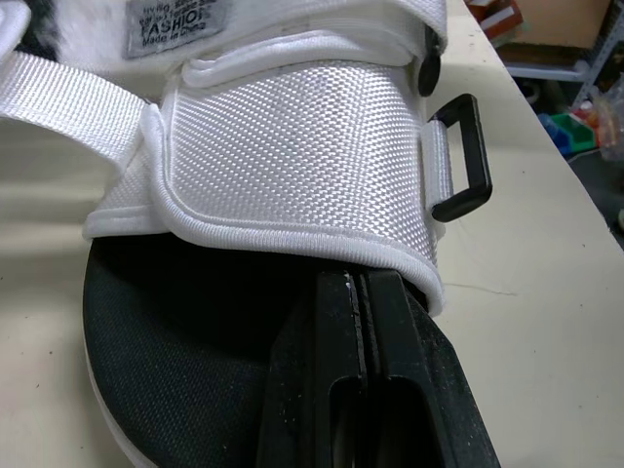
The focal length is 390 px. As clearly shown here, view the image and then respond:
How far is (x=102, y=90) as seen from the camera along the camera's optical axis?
0.107 m

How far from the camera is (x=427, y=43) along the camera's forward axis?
102mm

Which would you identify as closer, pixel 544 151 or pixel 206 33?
pixel 206 33

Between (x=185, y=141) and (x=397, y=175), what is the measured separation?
0.055 meters

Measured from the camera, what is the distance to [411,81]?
4.23 inches

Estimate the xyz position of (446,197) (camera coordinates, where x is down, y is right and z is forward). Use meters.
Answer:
(-0.009, 0.033, 0.096)

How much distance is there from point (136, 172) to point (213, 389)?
62mm

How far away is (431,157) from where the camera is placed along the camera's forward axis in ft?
0.339

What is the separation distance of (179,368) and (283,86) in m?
0.075

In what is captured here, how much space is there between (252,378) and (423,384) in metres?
0.052

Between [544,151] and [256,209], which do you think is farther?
[544,151]

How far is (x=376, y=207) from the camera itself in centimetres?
8.7

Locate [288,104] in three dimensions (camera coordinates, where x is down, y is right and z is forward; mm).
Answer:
(-31, -6, 93)

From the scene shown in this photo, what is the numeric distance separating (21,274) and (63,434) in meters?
0.055

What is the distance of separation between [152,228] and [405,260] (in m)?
0.063

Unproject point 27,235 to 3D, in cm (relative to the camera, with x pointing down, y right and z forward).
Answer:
(0.0, -9.5, 12.7)

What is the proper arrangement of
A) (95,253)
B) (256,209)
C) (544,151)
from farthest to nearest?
(544,151) > (95,253) > (256,209)

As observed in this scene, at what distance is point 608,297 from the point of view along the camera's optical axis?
12.3 cm

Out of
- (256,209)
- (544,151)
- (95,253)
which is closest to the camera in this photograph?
(256,209)

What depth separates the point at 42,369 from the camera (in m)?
0.099

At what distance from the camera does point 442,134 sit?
105 mm

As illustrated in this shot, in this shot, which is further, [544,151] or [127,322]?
[544,151]

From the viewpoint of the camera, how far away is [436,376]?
2.39 inches
